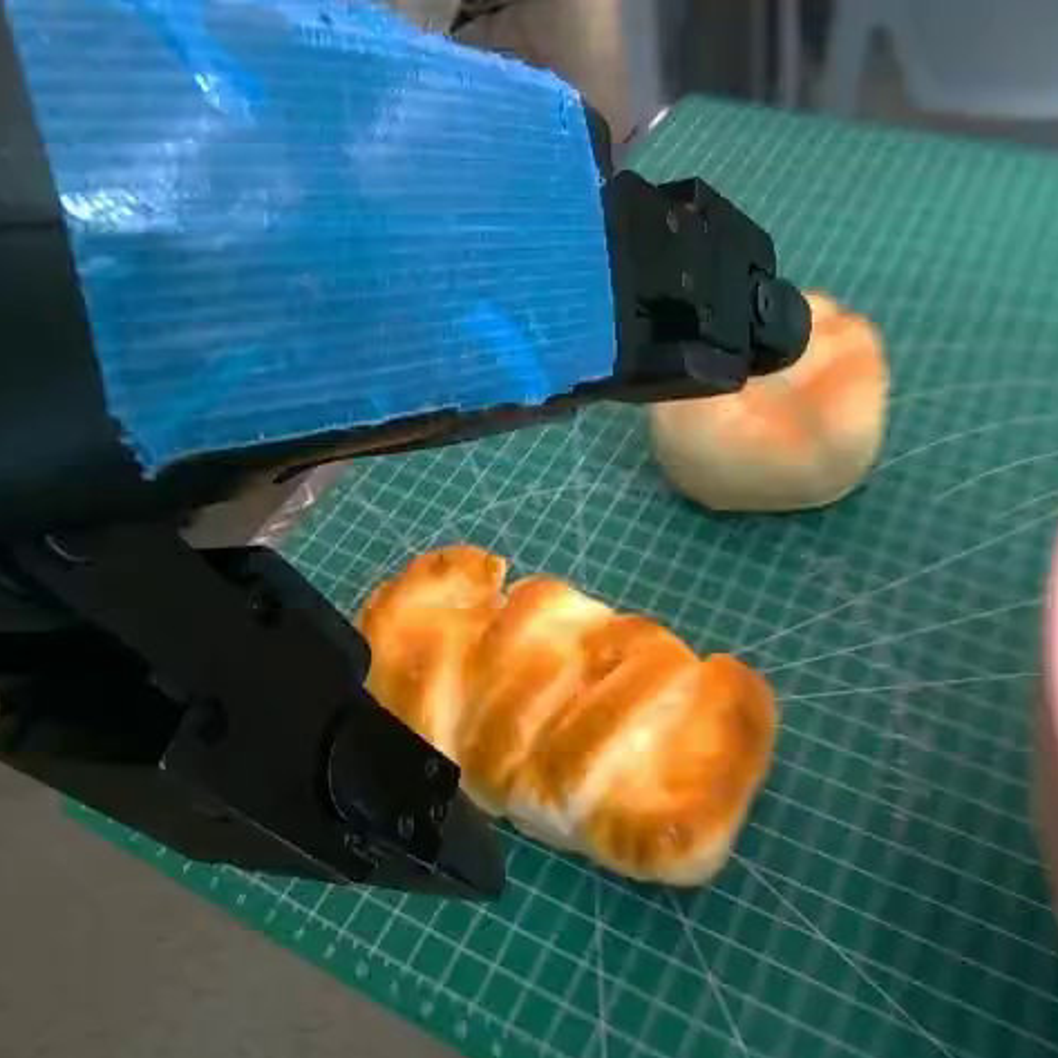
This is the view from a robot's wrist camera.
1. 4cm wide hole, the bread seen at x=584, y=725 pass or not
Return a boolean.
False
